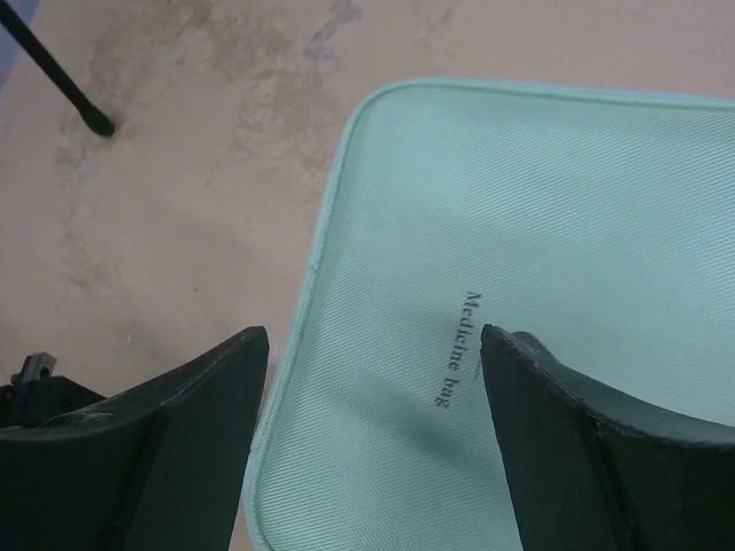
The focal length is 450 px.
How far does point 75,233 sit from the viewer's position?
409mm

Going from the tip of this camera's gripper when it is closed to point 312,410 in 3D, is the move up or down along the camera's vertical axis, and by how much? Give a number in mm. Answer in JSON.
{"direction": "down", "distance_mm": 44}

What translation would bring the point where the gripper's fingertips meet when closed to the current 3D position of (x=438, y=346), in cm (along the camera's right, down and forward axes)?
(2.8, 1.0, 5.0)

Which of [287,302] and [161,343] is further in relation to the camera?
[161,343]

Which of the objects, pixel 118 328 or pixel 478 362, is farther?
pixel 118 328

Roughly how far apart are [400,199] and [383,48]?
180 mm

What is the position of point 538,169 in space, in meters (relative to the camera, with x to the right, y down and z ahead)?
(0.070, -0.049, 0.196)

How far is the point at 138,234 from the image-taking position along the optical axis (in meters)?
0.386

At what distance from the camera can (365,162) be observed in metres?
0.220

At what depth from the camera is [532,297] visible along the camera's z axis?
0.191m

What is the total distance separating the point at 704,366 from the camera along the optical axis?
17.0 centimetres

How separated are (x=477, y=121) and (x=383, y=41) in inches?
6.68

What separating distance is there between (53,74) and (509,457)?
0.432 m

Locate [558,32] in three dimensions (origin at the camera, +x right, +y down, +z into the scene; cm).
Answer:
(11.9, -16.4, 29.3)

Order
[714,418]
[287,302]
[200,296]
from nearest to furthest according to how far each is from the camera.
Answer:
[714,418], [287,302], [200,296]

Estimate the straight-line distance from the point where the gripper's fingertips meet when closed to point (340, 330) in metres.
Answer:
0.069

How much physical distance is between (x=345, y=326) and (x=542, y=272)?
3.63 inches

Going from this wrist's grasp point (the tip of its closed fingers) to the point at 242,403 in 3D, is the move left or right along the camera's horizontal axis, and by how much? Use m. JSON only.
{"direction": "left", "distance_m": 0.035}

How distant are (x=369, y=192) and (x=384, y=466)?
0.418 ft

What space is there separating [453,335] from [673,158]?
0.115 m

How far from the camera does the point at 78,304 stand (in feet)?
1.307

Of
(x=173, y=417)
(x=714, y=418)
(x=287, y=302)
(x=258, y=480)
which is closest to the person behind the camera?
(x=173, y=417)

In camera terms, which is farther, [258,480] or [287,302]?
[287,302]

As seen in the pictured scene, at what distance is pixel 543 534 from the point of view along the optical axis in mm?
94

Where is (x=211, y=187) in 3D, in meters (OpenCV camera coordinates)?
(-0.134, -0.077, 0.367)

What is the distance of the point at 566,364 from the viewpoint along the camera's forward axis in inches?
7.24

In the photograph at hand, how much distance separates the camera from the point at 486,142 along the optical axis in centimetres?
20.4
